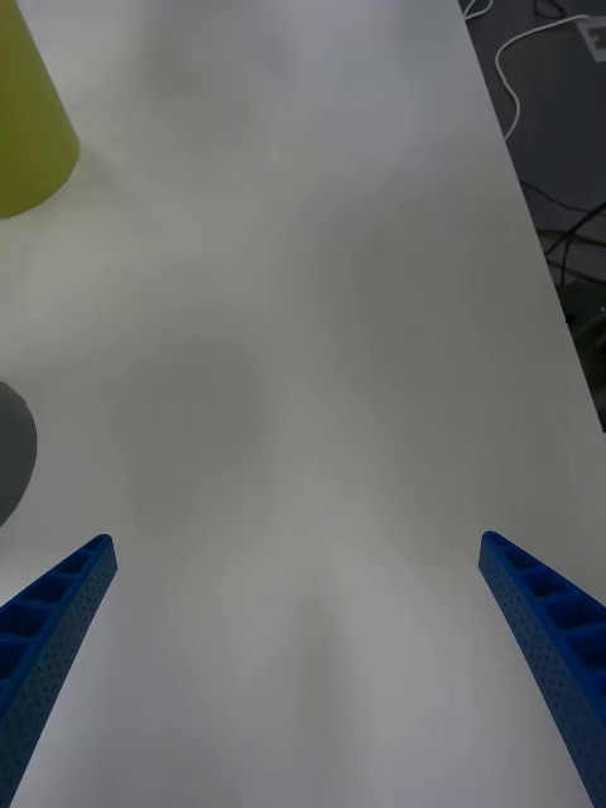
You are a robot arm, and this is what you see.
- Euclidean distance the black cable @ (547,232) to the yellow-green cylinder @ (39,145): 132.9 cm.
